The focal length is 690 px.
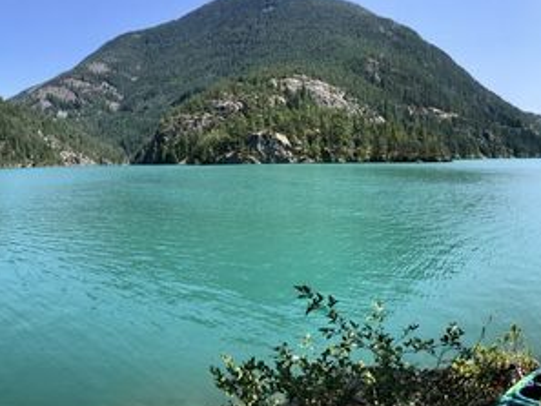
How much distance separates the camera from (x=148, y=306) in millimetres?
27933

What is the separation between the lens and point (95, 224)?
56.5 metres

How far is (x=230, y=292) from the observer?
3047 centimetres

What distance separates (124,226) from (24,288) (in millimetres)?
23533

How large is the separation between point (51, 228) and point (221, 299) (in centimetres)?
2993

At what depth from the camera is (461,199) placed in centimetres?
7849

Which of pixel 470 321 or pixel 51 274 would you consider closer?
pixel 470 321

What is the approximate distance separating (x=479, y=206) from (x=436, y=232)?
22353mm

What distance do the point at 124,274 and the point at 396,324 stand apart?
50.1 ft

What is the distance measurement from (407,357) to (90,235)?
33.4m

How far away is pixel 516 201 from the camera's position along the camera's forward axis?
3004 inches

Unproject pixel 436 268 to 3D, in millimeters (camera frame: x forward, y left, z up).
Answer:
(35868, -8276, -3335)

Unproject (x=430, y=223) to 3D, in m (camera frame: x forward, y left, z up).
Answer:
(54.77, -12.22, -1.56)

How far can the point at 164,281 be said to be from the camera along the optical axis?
3303 centimetres

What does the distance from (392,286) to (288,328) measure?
27.7ft

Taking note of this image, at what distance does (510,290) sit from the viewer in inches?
1216

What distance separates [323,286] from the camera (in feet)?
104

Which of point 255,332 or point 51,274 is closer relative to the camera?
point 255,332

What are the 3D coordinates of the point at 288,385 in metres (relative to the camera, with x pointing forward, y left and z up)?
(10.00, -0.22, -2.62)

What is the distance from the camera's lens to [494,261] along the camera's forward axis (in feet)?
125
